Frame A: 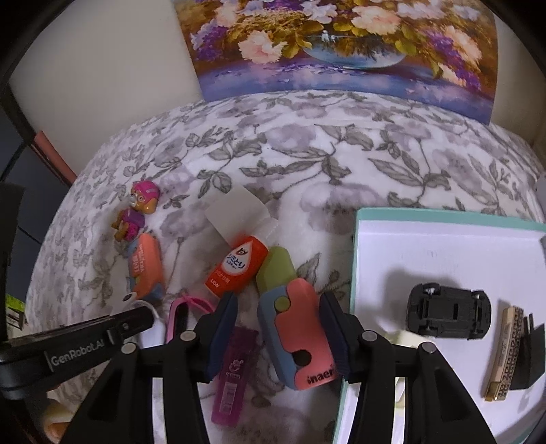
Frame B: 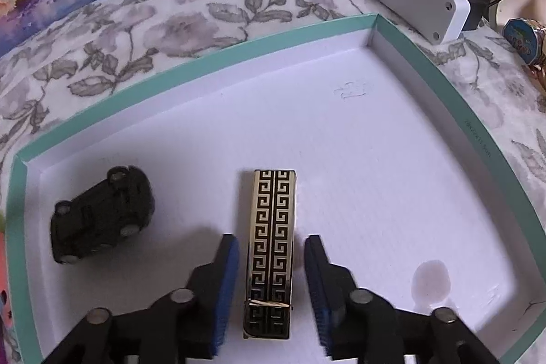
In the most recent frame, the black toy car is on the left.
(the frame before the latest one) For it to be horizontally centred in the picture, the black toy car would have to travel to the left.
